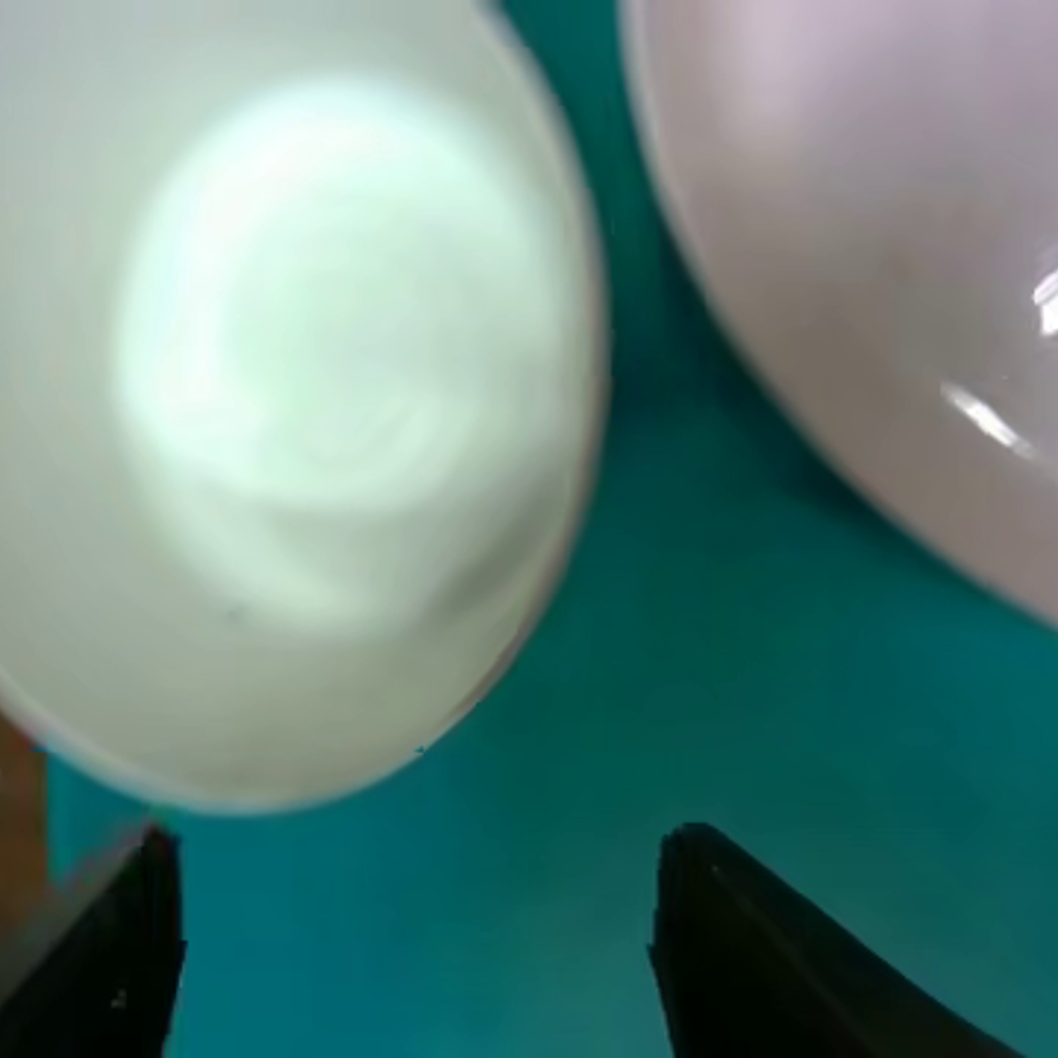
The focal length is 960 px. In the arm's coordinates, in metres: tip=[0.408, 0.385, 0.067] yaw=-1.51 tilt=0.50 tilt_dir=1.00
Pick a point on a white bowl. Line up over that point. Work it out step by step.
White bowl: at (236, 383)
Where the gripper would land: (581, 684)
Gap right in the image ≈ -0.064 m
Gap up in the image ≈ 0.048 m
Image right, in the arm's axes = (cos(yaw), sin(yaw)) = (cos(-1.51), sin(-1.51)) = (0.061, -0.998)
Image up, in the arm's axes = (-sin(yaw), cos(yaw)) = (0.998, 0.061)
Move = gap right × image right + gap up × image up = -0.064 × (0.061, -0.998) + 0.048 × (0.998, 0.061) = (0.044, 0.067) m
Goal = tip + move = (0.408, 0.385) + (0.044, 0.067) = (0.452, 0.452) m
Length of the move = √(0.044² + 0.067²) = 0.080 m
Lined up to begin with (within 0.02 m)? 0.080 ≥ 0.02, so no
